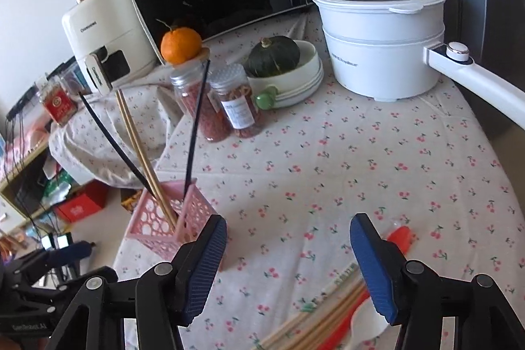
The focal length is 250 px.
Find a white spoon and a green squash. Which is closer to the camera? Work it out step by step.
White spoon: pixel (369, 324), depth ≈ 19.9 cm
Green squash: pixel (272, 57), depth ≈ 41.8 cm
Depths: 19.9 < 41.8
Closer: white spoon
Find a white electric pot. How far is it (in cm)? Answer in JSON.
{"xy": [389, 51], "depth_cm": 32.9}
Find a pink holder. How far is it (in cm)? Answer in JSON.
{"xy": [147, 227], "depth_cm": 25.2}
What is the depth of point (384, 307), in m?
0.07
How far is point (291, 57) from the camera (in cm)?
43.0
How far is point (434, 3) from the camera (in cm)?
26.4
